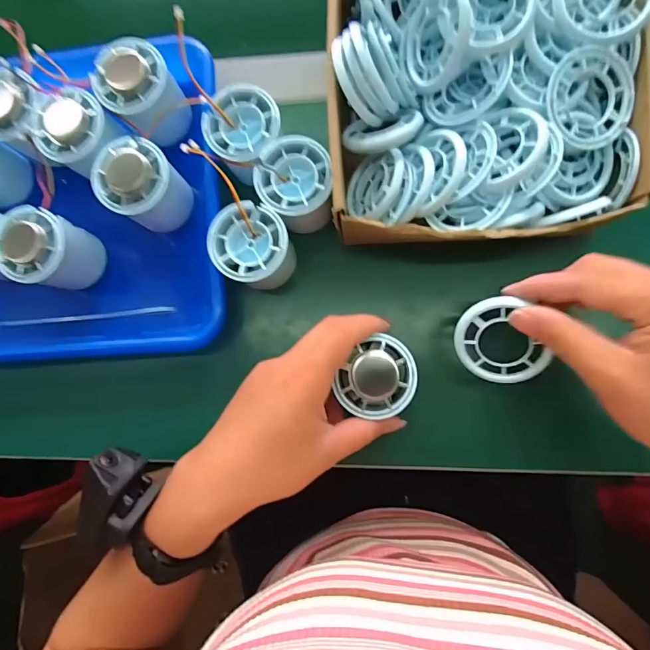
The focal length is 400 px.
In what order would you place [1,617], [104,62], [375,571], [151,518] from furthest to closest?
[1,617], [104,62], [151,518], [375,571]

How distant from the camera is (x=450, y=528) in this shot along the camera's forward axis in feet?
1.103

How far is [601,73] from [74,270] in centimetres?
38.5

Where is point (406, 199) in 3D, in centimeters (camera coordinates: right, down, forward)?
(5.5, -8.5, 27.3)

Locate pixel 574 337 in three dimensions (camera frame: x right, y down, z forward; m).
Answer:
(0.132, 0.007, 0.213)

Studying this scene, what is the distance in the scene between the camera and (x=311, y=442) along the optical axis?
0.238 m

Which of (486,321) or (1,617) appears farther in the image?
(1,617)

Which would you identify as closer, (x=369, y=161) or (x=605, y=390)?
(x=605, y=390)

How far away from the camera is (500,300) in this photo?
0.807ft

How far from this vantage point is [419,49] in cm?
27.1

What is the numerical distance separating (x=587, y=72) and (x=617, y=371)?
0.187 metres

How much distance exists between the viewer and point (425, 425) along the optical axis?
14.28 inches

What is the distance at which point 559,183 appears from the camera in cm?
26.0

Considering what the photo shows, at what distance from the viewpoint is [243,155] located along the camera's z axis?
289 millimetres

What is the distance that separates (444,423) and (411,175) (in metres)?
0.212

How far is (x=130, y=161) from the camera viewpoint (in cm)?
27.9

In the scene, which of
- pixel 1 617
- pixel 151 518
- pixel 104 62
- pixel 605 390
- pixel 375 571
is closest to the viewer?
pixel 605 390

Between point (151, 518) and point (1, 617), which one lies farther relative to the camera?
point (1, 617)

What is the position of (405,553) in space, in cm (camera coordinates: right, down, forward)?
(6.0, 16.9, 29.7)

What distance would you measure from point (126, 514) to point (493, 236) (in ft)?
0.928

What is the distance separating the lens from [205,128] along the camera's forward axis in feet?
0.947

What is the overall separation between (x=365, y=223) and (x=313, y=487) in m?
0.281

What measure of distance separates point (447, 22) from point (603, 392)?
0.762ft
